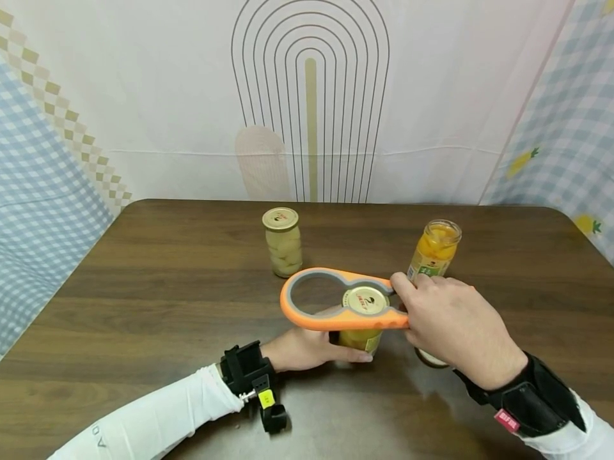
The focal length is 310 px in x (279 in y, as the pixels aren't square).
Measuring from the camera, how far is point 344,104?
0.525m

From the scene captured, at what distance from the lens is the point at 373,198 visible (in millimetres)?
699

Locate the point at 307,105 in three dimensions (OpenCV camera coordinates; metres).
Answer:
(0.001, -0.238, 0.526)

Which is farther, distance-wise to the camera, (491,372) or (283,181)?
(283,181)

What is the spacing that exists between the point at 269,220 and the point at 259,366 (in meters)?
0.220

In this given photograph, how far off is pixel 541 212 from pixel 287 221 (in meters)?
0.601

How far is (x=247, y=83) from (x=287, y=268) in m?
0.346

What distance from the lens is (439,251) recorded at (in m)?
0.451

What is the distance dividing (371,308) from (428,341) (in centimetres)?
6.9

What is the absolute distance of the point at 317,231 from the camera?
0.648m

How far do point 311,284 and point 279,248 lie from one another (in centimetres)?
10.5

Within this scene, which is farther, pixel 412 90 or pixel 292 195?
pixel 292 195

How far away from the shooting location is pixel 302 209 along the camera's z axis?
2.317ft

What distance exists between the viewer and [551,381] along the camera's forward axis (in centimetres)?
25.6

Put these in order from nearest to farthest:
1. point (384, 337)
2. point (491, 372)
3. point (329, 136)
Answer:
point (491, 372), point (384, 337), point (329, 136)

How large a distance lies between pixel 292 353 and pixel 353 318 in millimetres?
108

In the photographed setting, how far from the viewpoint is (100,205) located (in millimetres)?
632

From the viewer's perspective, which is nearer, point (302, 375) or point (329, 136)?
point (302, 375)

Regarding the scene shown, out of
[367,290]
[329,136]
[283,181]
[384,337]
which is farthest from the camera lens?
[283,181]

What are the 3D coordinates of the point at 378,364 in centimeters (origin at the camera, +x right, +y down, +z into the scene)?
(10.3, 21.4, 43.4)

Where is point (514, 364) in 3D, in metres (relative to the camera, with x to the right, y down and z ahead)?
(0.185, 0.133, 0.264)

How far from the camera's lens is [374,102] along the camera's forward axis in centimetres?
52.1

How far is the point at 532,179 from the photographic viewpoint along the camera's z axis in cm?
67.0
